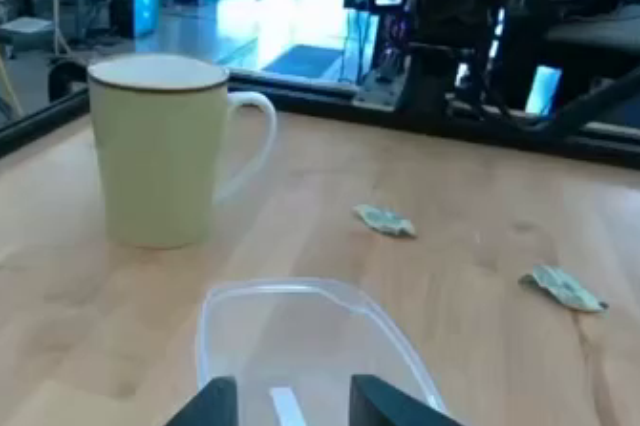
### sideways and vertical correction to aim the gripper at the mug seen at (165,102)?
left 5.3 cm, then up 3.2 cm

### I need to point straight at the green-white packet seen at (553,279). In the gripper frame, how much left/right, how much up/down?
right 22.0 cm, then down 9.1 cm

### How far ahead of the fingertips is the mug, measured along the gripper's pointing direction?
30.3 cm

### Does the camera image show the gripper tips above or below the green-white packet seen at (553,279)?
below

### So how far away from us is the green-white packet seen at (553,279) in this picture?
44.4 cm

